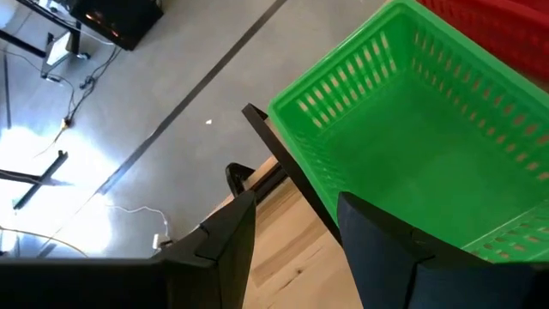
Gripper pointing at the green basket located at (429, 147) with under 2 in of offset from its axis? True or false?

False.

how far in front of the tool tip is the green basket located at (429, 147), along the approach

Approximately 3.4 in.

